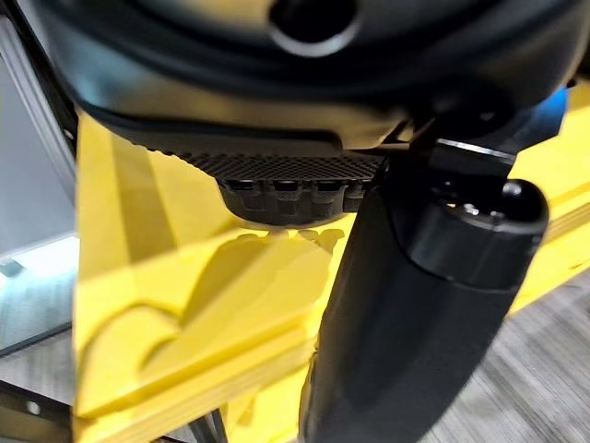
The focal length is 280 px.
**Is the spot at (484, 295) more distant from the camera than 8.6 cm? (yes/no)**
no

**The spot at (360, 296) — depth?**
6.5 cm

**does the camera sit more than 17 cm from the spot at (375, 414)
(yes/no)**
no

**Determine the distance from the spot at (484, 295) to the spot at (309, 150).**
4.8 cm

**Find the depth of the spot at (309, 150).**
6.7 cm

